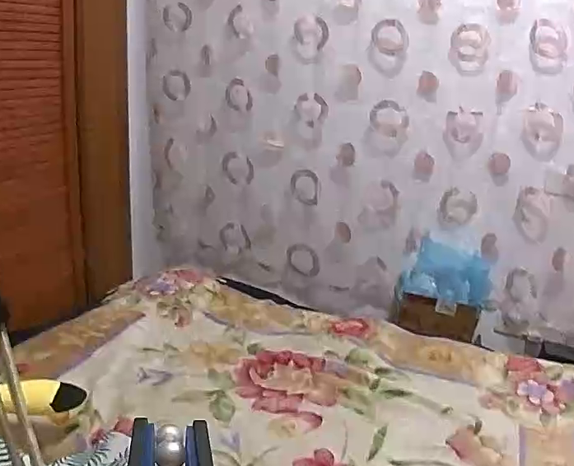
> Find the distance between the spot at 309,201 and the camera. Round it.
Depth: 2.2 m.
> Find the distance between the spot at 410,20 and the camera. Round it.
Depth: 1.8 m.
> Find the distance between the spot at 375,310 and the camera. Round it.
Depth: 2.2 m.
